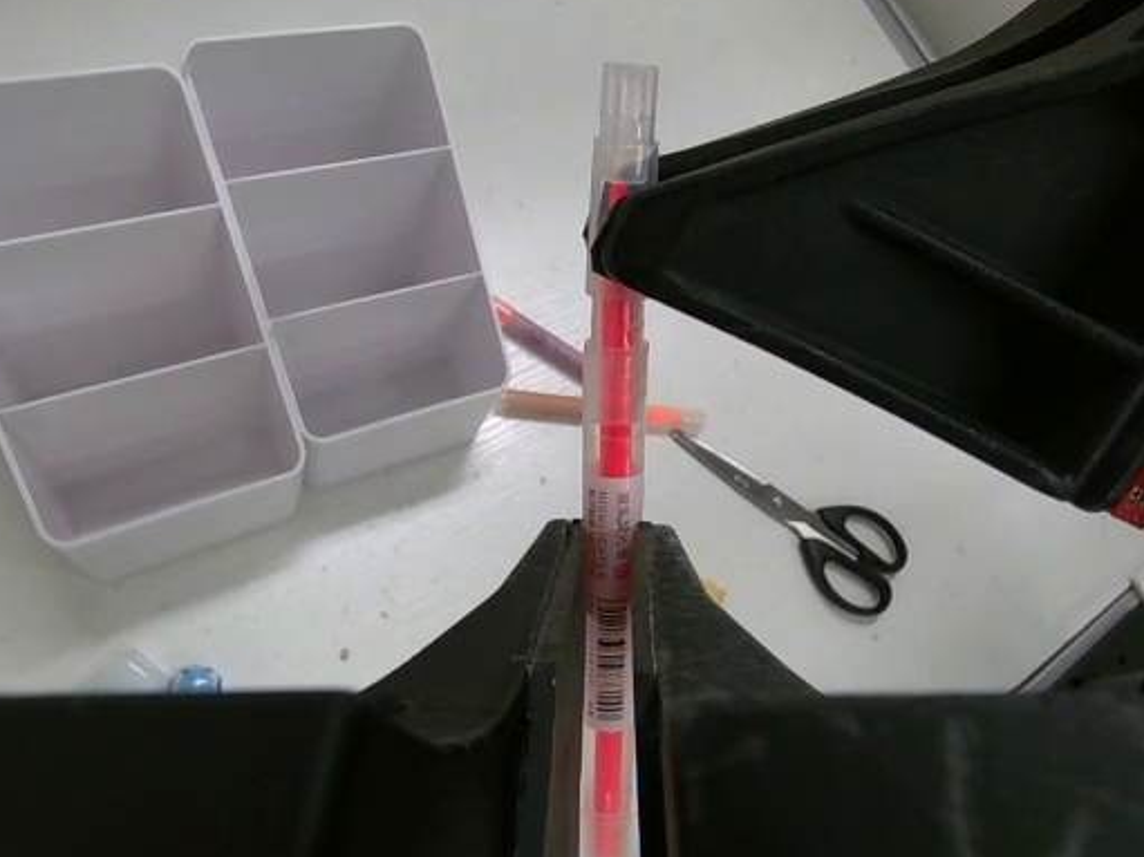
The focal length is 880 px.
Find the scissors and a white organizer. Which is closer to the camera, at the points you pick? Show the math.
Scissors: at (827, 542), depth ≈ 50.4 cm
White organizer: at (213, 296), depth ≈ 37.8 cm
Depths: 37.8 < 50.4
Answer: white organizer
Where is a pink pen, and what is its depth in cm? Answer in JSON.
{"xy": [627, 153], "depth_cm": 12.3}
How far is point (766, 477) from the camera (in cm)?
50.9
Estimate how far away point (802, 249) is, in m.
0.125
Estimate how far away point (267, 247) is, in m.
0.377
